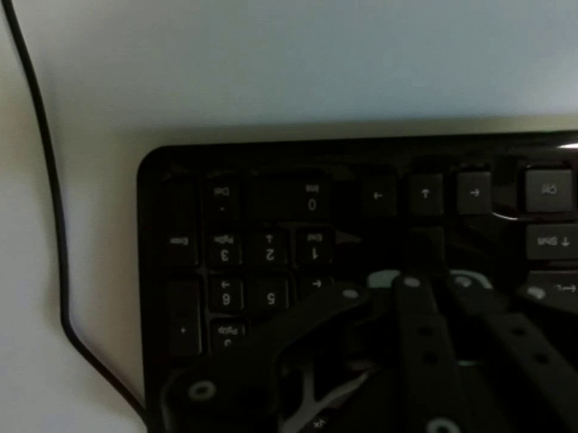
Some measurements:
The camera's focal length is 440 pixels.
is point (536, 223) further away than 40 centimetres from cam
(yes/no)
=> no
